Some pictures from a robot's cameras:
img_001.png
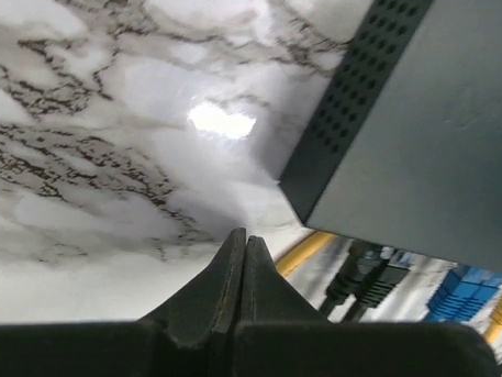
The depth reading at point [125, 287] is 0.15 meters.
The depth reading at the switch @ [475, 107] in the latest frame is 0.12 meters.
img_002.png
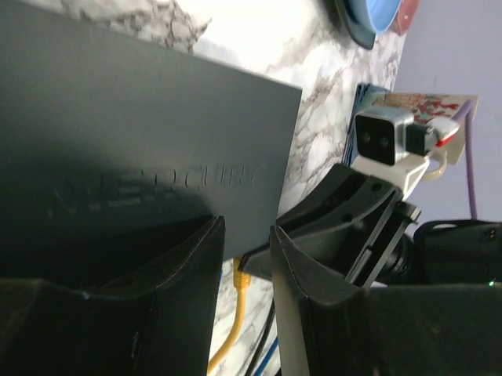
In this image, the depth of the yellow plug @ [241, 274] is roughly 0.20 meters.
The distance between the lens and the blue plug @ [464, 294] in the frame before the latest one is 0.18 meters.
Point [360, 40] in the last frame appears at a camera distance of 0.31 meters.
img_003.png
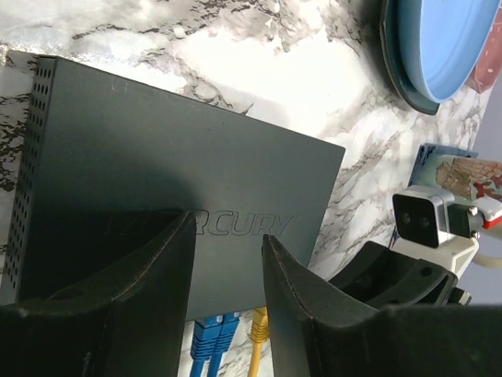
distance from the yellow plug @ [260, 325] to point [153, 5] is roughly 0.19 meters
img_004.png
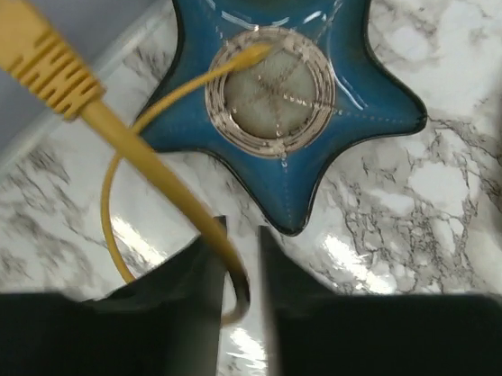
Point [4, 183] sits 0.29 meters from the camera.
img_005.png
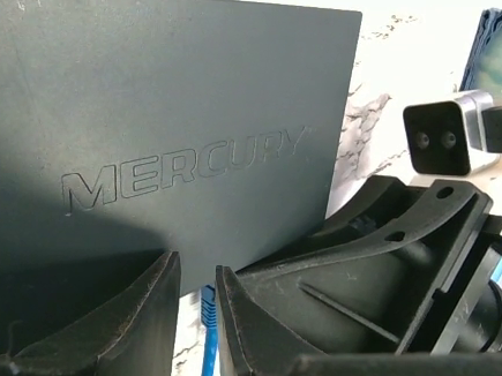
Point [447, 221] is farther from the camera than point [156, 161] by 0.08 meters.
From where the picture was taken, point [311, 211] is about 0.21 meters away.
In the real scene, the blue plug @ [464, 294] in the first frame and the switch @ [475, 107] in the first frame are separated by 0.10 meters, point to point.
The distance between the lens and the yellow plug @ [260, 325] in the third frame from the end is 0.23 meters.
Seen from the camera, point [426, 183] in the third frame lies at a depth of 0.44 meters.
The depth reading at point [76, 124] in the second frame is 0.09 meters.
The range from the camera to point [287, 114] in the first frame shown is 0.13 meters.
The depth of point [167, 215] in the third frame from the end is 0.14 meters.
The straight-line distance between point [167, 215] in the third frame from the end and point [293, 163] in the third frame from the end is 0.07 meters.
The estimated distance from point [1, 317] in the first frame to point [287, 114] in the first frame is 0.11 meters.
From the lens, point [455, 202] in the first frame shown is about 0.14 meters away.
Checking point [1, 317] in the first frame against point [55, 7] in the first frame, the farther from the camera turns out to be point [1, 317] in the first frame.
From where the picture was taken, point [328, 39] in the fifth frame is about 0.18 meters away.
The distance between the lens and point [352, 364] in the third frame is 0.04 meters.
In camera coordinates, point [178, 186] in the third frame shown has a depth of 0.14 meters.
